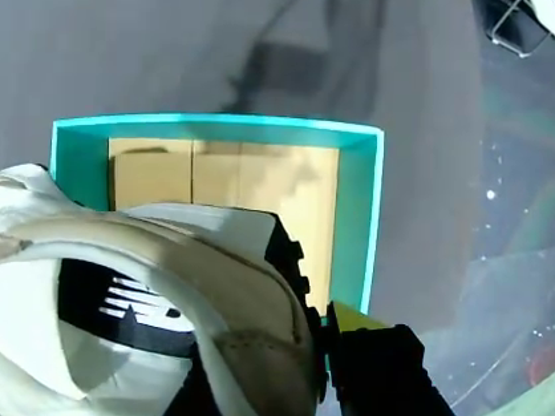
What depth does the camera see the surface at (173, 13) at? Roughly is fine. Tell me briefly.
The depth is 35 cm.
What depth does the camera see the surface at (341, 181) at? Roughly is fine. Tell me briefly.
The depth is 39 cm.
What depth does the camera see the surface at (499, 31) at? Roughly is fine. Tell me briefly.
The depth is 105 cm.
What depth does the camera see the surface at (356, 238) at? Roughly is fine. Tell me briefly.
The depth is 33 cm.
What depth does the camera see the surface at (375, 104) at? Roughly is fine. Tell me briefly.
The depth is 39 cm.
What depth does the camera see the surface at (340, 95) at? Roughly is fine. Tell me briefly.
The depth is 39 cm.
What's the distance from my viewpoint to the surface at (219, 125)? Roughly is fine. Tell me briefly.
Close to 28 cm.
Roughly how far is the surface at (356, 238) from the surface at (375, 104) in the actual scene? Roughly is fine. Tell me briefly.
Around 22 cm, point to point.
